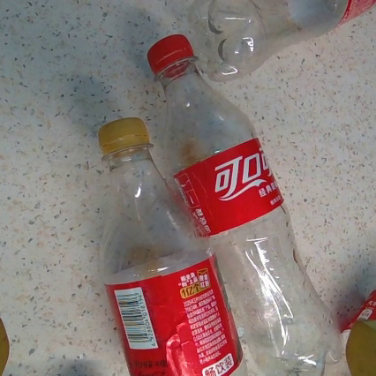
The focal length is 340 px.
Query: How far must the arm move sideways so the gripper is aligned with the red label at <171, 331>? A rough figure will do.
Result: That's 2 mm to the left.
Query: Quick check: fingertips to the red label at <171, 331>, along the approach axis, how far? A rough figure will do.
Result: 64 mm or so.
